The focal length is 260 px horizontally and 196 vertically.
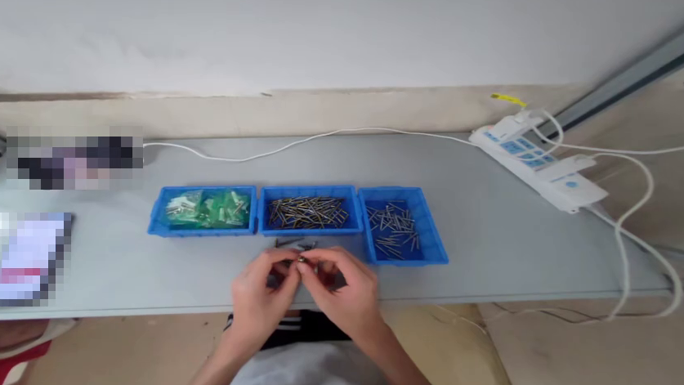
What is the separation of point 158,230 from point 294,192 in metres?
0.212

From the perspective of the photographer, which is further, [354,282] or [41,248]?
[41,248]

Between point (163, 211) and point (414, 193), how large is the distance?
0.384 metres

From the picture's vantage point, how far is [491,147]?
54.3 cm

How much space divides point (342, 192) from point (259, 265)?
199 mm

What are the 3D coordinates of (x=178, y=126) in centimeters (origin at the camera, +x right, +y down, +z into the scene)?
(-30.7, -16.5, 42.3)

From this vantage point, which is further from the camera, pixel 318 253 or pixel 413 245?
pixel 413 245

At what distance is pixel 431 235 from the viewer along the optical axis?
1.290ft

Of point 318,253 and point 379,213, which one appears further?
point 379,213

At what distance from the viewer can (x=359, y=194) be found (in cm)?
39.9

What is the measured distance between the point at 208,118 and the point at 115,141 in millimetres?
166

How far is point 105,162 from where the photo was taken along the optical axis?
0.362 metres

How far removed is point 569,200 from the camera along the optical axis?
0.509 metres

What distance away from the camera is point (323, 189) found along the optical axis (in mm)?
414

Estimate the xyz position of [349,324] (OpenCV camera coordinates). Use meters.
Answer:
(0.005, 0.195, 0.309)

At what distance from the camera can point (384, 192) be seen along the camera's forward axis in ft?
1.384

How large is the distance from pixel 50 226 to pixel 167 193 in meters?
0.222

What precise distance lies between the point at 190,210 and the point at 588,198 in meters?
0.636

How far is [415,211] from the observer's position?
43.3 cm

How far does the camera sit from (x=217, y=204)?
1.172 feet

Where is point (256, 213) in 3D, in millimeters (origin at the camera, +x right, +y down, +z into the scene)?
(-123, 40, 356)
